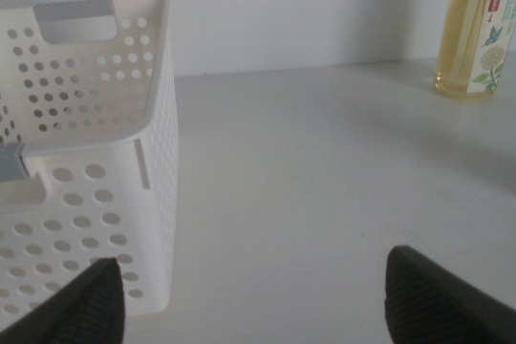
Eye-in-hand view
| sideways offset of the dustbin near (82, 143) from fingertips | left 7.6 centimetres |
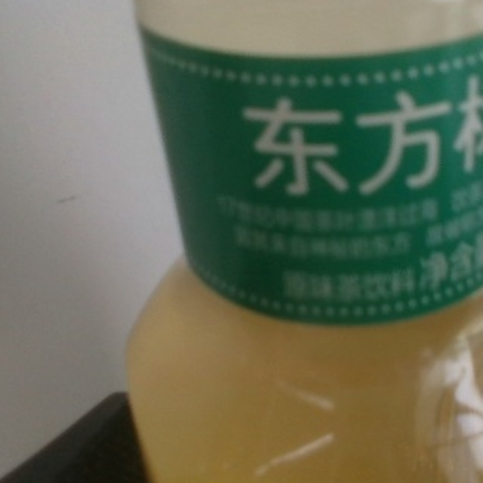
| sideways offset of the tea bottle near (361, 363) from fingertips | right 0.4 centimetres |
